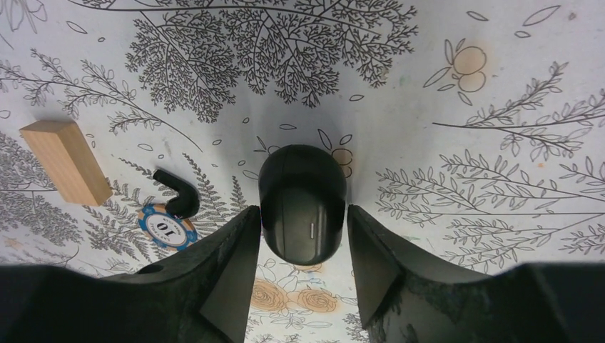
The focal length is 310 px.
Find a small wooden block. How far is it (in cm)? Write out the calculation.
Location: (56, 139)
Endpoints: (43, 121), (97, 205)
Size in the image = sqrt((97 - 43)^2 + (205 - 121)^2) = 100 px
Actual size: about 5.3 cm
Depth = focal length * actual size / size in the image = 310 * 5.3 / 100 = 16.4 cm
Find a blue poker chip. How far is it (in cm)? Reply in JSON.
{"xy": [170, 232], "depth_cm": 19.8}
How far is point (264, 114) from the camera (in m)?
0.136
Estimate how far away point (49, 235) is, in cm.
24.2
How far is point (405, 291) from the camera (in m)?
0.066
